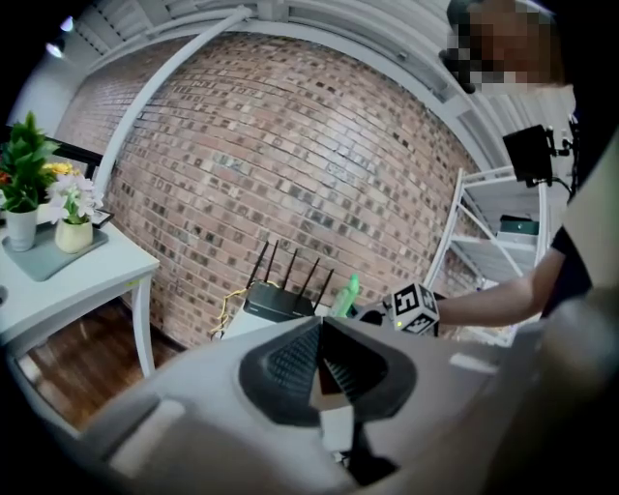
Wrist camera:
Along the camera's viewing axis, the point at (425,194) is 0.736 m out.
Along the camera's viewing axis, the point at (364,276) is 0.736 m out.
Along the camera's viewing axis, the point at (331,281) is 0.712 m out.
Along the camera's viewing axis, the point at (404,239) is 0.748 m out.
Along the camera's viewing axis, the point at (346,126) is 0.625 m out.
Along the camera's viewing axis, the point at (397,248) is 0.748 m out.
